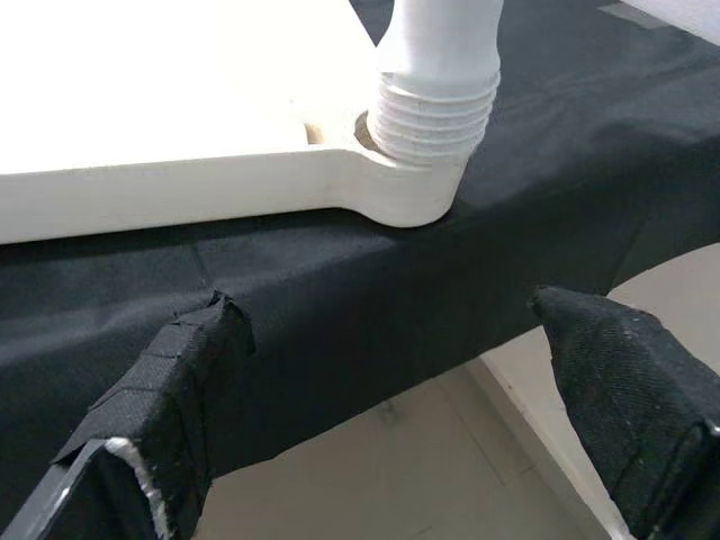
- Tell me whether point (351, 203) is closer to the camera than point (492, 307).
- Yes
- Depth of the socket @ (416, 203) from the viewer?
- 0.212 m
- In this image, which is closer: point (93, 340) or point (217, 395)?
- Point (217, 395)
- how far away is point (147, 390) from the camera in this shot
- 0.068 m
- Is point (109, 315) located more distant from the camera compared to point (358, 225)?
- No
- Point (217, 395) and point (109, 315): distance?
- 0.123 m
